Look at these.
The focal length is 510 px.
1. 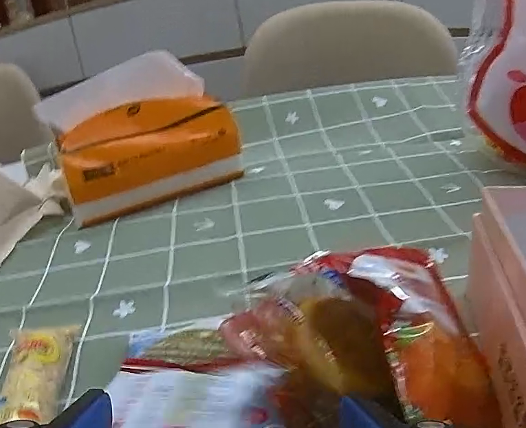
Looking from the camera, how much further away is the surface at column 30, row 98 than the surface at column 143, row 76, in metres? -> Relative to the surface at column 143, row 76, the surface at column 30, row 98 is further back by 0.685 m.
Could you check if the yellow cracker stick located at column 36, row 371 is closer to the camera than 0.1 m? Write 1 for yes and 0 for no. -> 0
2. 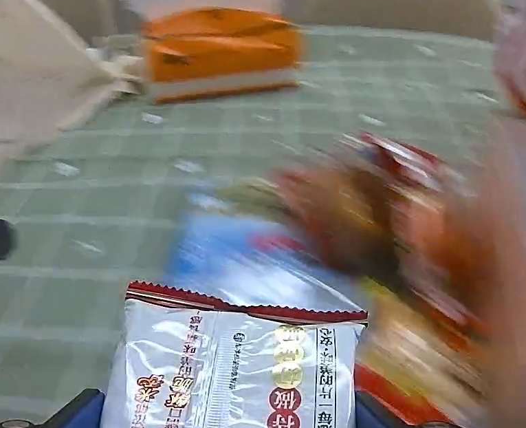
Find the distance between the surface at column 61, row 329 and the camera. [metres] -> Seen from the camera, the surface at column 61, row 329 lies at a depth of 0.241 m.
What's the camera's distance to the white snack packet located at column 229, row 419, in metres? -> Along the camera's viewing axis, the white snack packet located at column 229, row 419 is 0.111 m out.
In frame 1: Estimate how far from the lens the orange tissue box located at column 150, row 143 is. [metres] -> Seen from the camera, the orange tissue box located at column 150, row 143 lies at a depth of 0.418 m.
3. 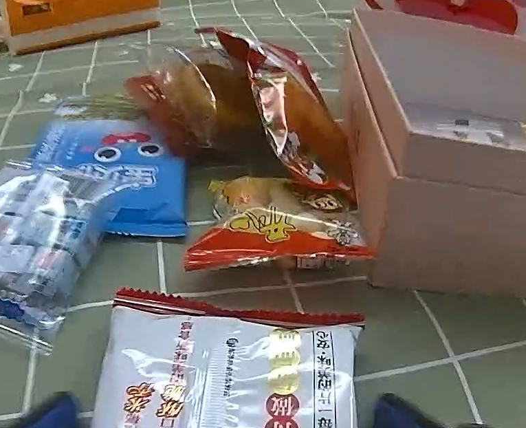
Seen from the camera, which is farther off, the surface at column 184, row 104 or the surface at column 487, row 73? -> Out of the surface at column 184, row 104 and the surface at column 487, row 73, the one further from the camera is the surface at column 487, row 73.
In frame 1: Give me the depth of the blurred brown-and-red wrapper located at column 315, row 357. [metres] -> The photo places the blurred brown-and-red wrapper located at column 315, row 357 at a depth of 0.192 m.
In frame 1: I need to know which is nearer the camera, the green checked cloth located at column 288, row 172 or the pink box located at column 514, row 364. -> The green checked cloth located at column 288, row 172 and the pink box located at column 514, row 364 differ in depth, and the closer of them is the pink box.
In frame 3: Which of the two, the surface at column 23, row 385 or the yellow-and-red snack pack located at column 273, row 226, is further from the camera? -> Between the surface at column 23, row 385 and the yellow-and-red snack pack located at column 273, row 226, the one lying at greater depth is the yellow-and-red snack pack located at column 273, row 226.
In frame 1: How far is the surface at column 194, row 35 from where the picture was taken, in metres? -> The estimated depth of the surface at column 194, row 35 from the camera is 1.225 m.
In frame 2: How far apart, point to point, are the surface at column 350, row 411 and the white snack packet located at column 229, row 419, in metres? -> From the surface at column 350, row 411 to the white snack packet located at column 229, row 419 it is 0.029 m.
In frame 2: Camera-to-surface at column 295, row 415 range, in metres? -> The surface at column 295, row 415 appears at a camera distance of 0.113 m.
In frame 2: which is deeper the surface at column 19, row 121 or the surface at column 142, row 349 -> Between the surface at column 19, row 121 and the surface at column 142, row 349, the more distant from the lens is the surface at column 19, row 121.
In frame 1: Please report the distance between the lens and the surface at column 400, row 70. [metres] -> The distance between the lens and the surface at column 400, row 70 is 0.824 m.
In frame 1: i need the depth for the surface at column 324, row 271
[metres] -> The distance from the camera to the surface at column 324, row 271 is 0.210 m.
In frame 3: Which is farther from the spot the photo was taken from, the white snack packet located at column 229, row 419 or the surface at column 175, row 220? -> Given the white snack packet located at column 229, row 419 and the surface at column 175, row 220, the farther one from the lens is the surface at column 175, row 220.
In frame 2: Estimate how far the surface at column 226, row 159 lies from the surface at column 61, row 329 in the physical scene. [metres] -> The estimated distance from the surface at column 226, row 159 to the surface at column 61, row 329 is 0.193 m.
